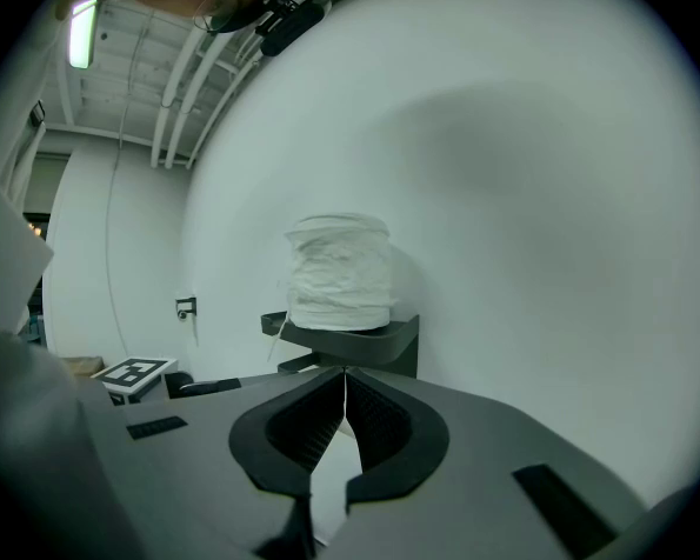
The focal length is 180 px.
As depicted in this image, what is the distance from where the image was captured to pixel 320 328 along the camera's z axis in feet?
0.456

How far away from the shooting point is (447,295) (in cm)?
16.7

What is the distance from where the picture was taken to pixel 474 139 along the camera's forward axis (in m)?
0.142

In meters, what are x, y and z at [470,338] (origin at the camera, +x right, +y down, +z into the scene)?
(0.119, 0.058, 0.153)

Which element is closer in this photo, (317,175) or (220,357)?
(317,175)

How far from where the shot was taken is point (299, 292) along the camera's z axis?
5.82 inches

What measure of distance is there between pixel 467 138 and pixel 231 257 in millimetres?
579

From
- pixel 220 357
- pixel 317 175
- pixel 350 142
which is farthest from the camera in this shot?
pixel 220 357

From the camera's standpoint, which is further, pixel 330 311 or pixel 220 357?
pixel 220 357

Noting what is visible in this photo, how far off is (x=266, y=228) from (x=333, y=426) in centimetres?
36.5

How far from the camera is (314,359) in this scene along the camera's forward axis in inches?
9.85

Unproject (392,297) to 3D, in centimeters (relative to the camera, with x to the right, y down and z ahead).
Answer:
(4.9, 2.0, 20.0)

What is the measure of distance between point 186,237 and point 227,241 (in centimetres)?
108.3

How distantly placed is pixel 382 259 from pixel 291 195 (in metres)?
0.247

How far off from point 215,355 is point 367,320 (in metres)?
0.740

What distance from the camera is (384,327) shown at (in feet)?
0.509

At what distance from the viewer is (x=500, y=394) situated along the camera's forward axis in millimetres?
129

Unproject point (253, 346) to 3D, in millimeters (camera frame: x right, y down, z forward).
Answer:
(-229, 158, 379)

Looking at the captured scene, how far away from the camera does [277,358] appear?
32.4 centimetres

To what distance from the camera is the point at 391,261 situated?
201 mm

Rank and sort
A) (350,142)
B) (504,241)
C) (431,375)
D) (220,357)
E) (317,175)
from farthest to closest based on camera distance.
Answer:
1. (220,357)
2. (317,175)
3. (350,142)
4. (431,375)
5. (504,241)

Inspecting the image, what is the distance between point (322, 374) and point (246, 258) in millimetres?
403

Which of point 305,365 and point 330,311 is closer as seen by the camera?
point 330,311
